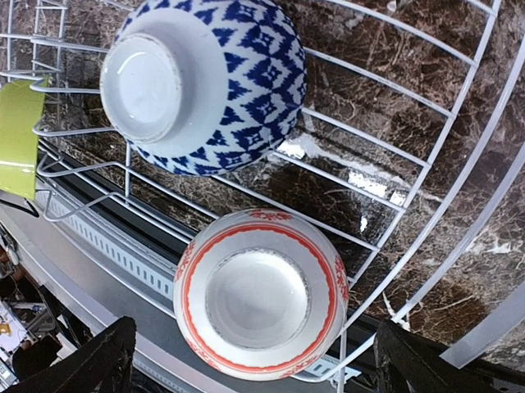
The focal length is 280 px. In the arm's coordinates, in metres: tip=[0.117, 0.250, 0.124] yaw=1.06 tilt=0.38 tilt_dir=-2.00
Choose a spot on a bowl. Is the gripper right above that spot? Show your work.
Bowl: pixel (261, 291)
Going straight down, the gripper lands at: (283, 282)
Gap right in the picture ≈ -0.008 m
Gap up in the picture ≈ -0.004 m
Picture right, in the arm's axes = (cos(yaw), sin(yaw)) = (cos(1.06), sin(1.06)) = (0.489, 0.872)
Picture up, in the arm's axes = (-sin(yaw), cos(yaw)) = (-0.872, 0.489)
Move = gap right * picture right + gap up * picture up = -0.008 * (0.489, 0.872) + (-0.004) * (-0.872, 0.489) = (0.000, -0.009) m
New position = tip + move = (0.117, 0.250) + (0.000, -0.009) = (0.117, 0.241) m
Distance to move = sqrt(0.000^2 + (-0.009)^2) = 0.009 m
Lined up (within 0.02 m)? 0.009 < 0.02, so yes
